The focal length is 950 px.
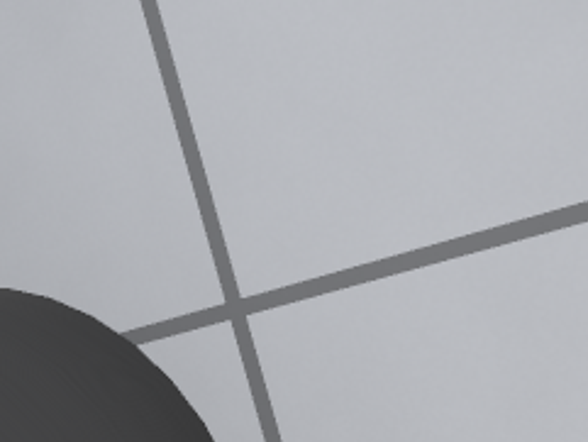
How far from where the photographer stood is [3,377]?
0.113 metres

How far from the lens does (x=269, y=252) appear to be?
13.5 cm

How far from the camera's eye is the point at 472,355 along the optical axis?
0.414 feet

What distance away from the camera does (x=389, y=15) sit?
0.128 meters

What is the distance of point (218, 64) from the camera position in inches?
5.36

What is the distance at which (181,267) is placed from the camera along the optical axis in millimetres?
139
